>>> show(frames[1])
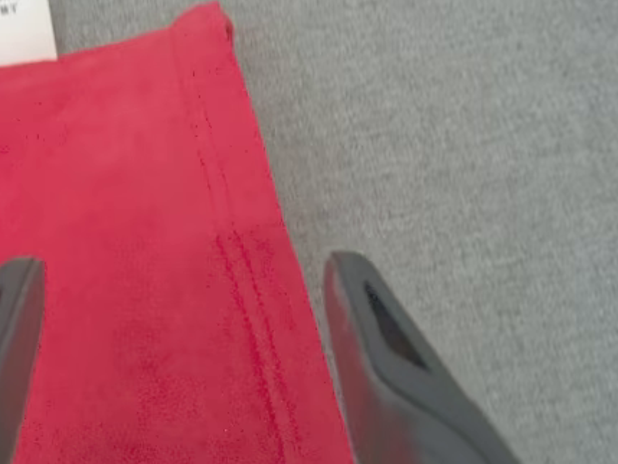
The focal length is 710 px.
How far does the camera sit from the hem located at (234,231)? 196mm
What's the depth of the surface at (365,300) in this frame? 100mm
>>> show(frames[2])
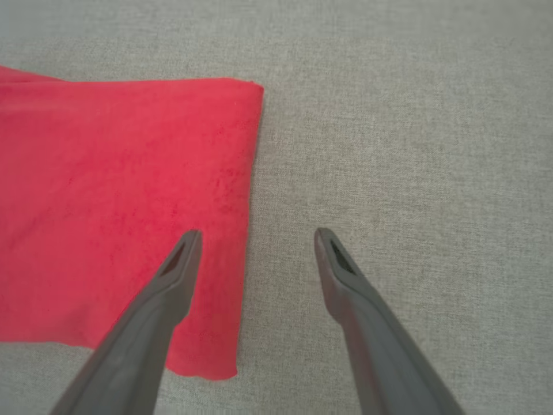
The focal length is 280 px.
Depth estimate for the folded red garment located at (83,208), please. 157mm
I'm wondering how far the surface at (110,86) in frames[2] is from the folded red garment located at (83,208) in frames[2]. 79mm
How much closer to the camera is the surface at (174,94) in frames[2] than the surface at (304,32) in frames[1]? 55mm
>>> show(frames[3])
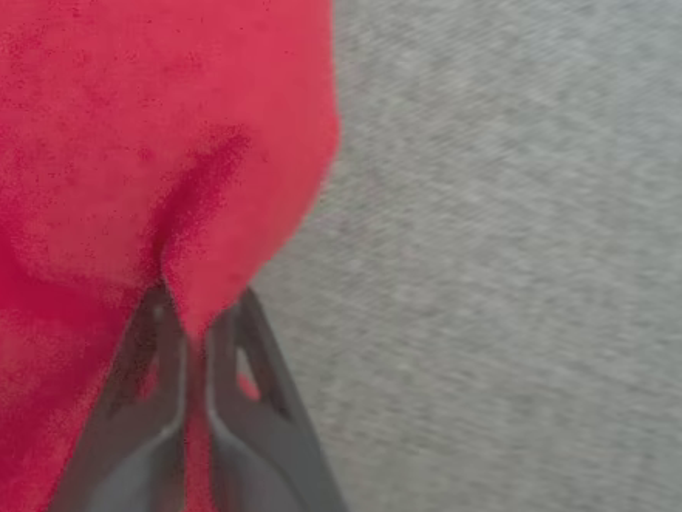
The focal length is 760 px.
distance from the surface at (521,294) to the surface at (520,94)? 32mm
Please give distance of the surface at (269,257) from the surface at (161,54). 34mm
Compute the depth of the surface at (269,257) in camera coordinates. 113mm
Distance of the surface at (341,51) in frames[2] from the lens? 203mm
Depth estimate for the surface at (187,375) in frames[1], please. 182mm
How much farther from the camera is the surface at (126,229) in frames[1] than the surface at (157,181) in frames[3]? 90mm
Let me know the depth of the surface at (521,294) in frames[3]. 127mm
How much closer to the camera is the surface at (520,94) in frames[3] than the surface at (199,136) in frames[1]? 77mm
